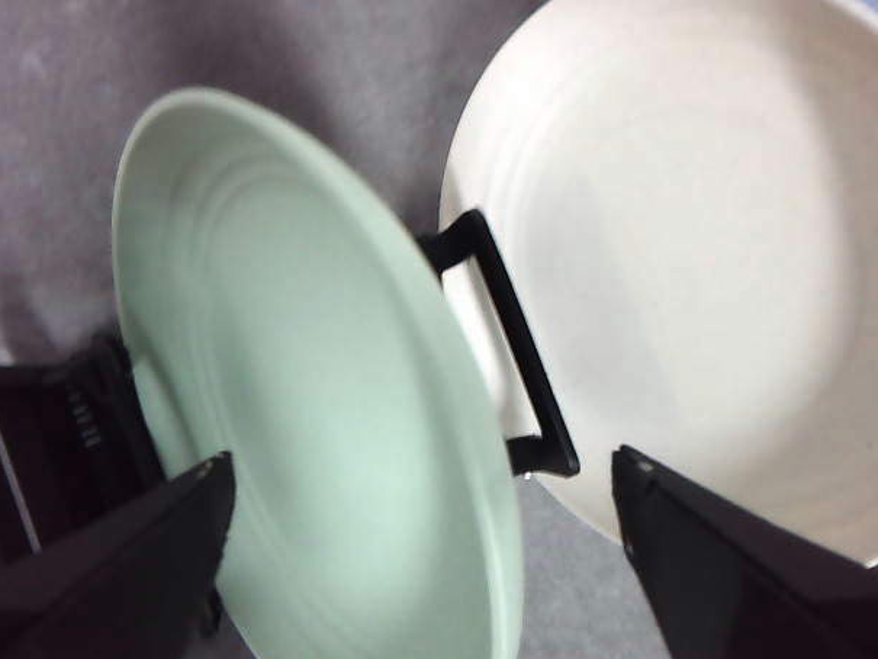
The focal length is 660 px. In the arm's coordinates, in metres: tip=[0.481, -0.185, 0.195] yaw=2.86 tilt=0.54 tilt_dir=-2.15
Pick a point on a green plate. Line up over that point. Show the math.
Green plate: at (295, 343)
Going straight down, the gripper lands at: (393, 462)
Gap right in the image: about -0.028 m
Gap up in the image: about 0.037 m
Image right, in the arm's axes = (cos(yaw), sin(yaw)) = (cos(2.86), sin(2.86)) = (-0.961, 0.278)
Image up, in the arm's axes = (-sin(yaw), cos(yaw)) = (-0.278, -0.961)
Move = gap right * image right + gap up * image up = -0.028 * (-0.961, 0.278) + 0.037 * (-0.278, -0.961) = (0.017, -0.043) m
Goal = tip + move = (0.481, -0.185) + (0.017, -0.043) = (0.498, -0.228) m
Length of the move = sqrt(0.017^2 + (-0.043)^2) = 0.046 m
Lined up before the move (within 0.02 m)? 0.046 >= 0.02, so no
